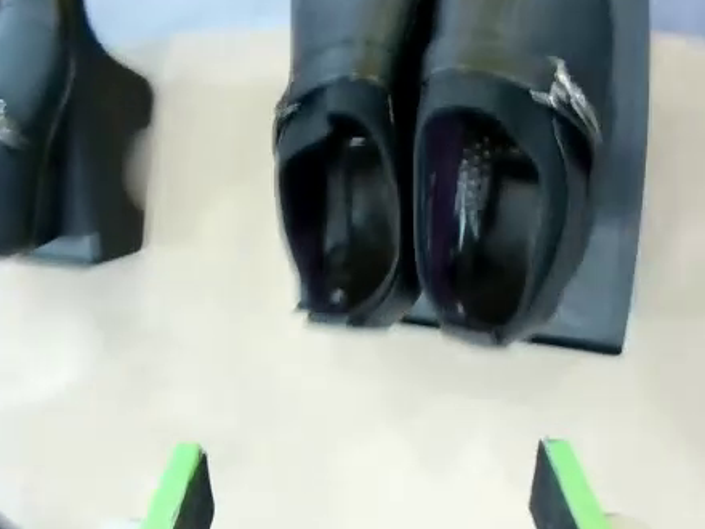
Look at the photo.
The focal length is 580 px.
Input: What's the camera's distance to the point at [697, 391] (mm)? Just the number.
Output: 334
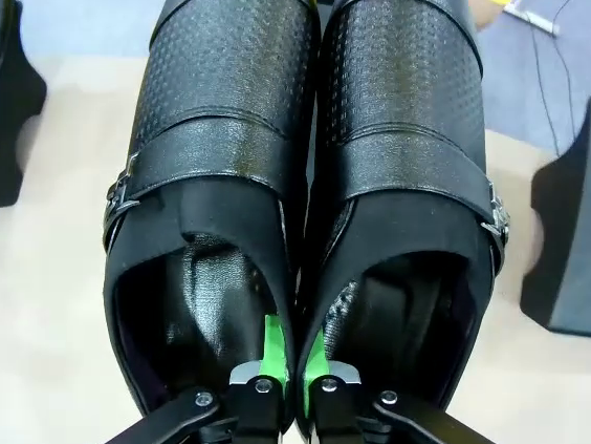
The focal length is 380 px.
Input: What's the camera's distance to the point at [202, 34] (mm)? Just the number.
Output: 119
